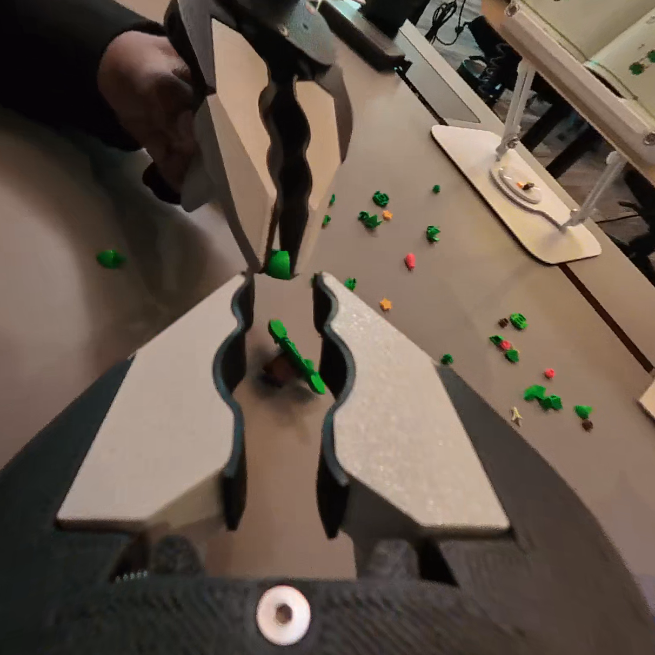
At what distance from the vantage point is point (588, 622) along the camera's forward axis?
58 mm

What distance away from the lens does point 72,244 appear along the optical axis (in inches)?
9.14

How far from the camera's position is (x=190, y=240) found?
0.275 meters

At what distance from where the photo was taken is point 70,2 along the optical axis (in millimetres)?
226

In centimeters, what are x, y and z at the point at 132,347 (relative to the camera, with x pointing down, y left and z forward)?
(0.9, 10.4, 21.9)

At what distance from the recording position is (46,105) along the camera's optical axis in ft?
0.826

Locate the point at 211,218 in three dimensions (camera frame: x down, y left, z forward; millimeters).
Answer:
(-77, 84, 294)

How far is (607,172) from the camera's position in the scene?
1.501 feet

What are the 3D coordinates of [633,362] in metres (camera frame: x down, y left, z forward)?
(0.032, -0.290, 0.457)

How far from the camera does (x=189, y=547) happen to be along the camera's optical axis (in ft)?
0.194

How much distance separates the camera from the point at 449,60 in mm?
3290

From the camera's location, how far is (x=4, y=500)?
0.203 ft
